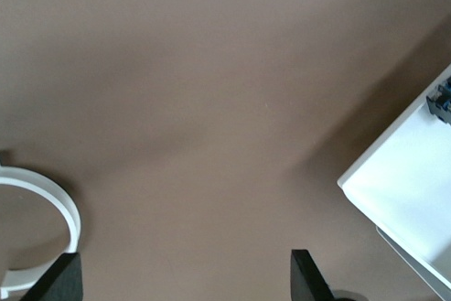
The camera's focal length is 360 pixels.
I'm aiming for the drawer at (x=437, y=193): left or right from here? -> I'd say right.
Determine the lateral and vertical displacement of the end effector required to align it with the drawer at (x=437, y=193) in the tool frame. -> Move 11.2 in right and 1.7 in down.
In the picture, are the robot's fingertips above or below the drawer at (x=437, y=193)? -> The robot's fingertips appear below the drawer at (x=437, y=193) in the picture.
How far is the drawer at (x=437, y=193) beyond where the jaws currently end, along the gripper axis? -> Around 10.2 in forward.
